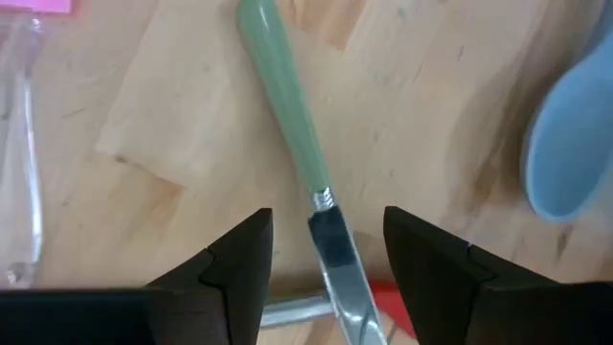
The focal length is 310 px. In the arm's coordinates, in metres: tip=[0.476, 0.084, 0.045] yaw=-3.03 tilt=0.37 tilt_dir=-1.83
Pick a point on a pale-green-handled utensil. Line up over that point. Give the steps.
Pale-green-handled utensil: pixel (261, 23)
Going straight down, the gripper lands at: (314, 206)
Gap right in the image ≈ -0.027 m
Gap up in the image ≈ 0.086 m
Image right, in the arm's axes = (cos(yaw), sin(yaw)) = (cos(-3.03), sin(-3.03)) = (-0.994, -0.111)
Image up, in the arm's axes = (-sin(yaw), cos(yaw)) = (0.111, -0.994)
Move = gap right × image right + gap up × image up = -0.027 × (-0.994, -0.111) + 0.086 × (0.111, -0.994) = (0.036, -0.082) m
New position = tip + move = (0.476, 0.084) + (0.036, -0.082) = (0.512, 0.002) m
Distance to move = √(0.036² + (-0.082)²) = 0.090 m
Already lined up (within 0.02 m)? 0.090 ≥ 0.02, so no
